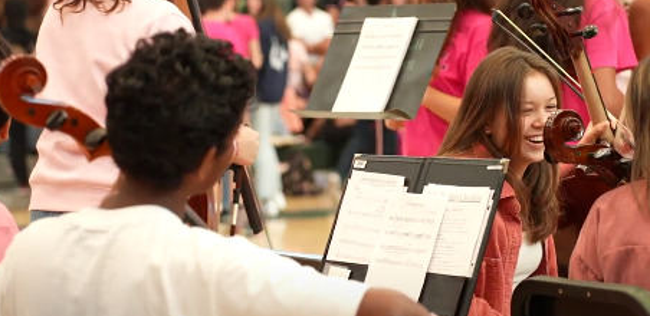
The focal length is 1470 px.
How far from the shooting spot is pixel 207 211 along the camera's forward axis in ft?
11.1

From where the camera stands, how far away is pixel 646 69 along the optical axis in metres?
2.92

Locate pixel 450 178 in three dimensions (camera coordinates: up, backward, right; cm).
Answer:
(-4, -280, 24)

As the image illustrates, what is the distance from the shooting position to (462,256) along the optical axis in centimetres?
269

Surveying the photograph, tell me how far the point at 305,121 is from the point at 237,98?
10123 mm

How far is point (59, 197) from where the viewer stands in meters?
3.20

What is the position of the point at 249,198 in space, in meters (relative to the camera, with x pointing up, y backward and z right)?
(-0.11, -3.79, -0.19)

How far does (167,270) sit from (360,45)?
7.90ft

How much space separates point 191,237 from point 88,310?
18 cm

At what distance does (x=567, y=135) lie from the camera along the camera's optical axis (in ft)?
9.98

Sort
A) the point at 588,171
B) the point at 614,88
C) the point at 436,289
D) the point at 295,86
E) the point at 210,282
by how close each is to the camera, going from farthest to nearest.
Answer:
the point at 295,86 > the point at 614,88 > the point at 588,171 > the point at 436,289 > the point at 210,282

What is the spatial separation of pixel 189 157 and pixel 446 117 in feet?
7.66

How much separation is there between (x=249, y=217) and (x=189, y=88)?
5.61ft

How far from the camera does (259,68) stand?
1006 centimetres

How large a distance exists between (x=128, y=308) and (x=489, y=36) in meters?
2.51

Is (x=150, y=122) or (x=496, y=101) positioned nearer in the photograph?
(x=150, y=122)

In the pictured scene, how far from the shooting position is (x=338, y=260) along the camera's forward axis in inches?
114

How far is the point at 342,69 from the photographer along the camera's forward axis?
433cm

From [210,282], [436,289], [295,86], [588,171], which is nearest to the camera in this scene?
[210,282]

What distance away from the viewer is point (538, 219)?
11.3ft

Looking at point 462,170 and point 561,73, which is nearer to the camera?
point 462,170

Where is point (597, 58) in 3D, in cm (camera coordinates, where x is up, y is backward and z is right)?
(29, -428, 80)
